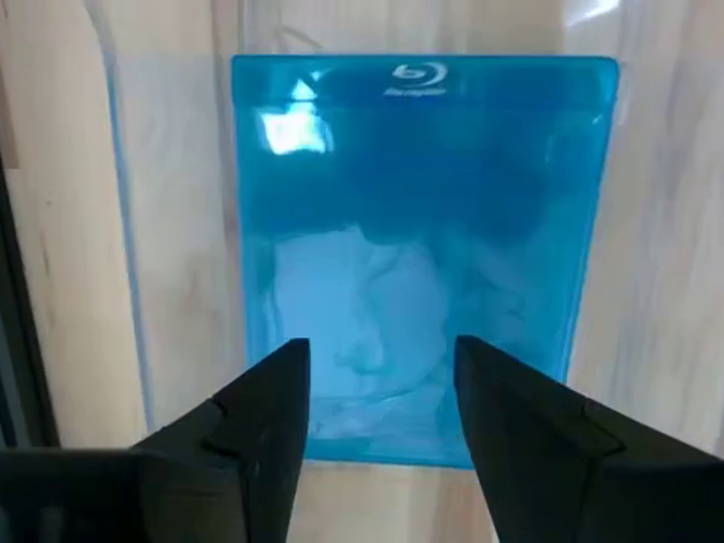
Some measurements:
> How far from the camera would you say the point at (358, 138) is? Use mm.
around 183 millimeters
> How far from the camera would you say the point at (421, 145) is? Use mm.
around 183 millimeters
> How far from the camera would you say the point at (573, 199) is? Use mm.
around 189 millimeters
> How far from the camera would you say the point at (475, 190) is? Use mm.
around 188 millimeters
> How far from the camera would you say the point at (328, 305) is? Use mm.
around 207 millimeters
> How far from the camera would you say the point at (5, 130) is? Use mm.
around 196 millimeters
